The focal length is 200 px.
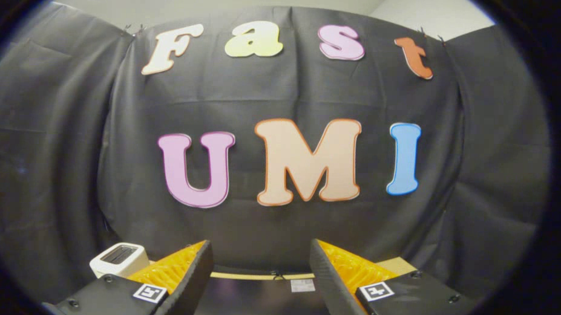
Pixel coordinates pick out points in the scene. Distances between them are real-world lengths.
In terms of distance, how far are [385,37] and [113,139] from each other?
1.364 metres

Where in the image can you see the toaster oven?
(261,309)

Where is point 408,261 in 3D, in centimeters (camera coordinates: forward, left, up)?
(67.5, -63.3, -55.7)

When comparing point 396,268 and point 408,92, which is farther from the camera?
point 408,92

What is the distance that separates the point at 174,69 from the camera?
65.9 centimetres

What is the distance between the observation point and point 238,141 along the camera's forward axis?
0.654 metres

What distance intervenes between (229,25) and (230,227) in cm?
96.4

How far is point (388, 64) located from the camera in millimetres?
674

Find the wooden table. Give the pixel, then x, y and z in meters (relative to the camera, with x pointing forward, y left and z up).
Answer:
[242,274], at (0.638, 0.139, -0.527)

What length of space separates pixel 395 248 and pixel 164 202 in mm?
990

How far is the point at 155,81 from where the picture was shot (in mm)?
656

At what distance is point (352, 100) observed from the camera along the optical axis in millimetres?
668

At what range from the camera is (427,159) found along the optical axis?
0.674 m

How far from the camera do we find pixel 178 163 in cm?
65.1

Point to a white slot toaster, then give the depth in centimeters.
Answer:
(119, 259), 37.0 centimeters

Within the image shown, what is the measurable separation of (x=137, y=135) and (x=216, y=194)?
0.439 meters

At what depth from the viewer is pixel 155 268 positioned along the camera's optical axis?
0.261ft

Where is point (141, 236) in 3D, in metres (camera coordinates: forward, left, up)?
(0.638, 0.601, -0.392)
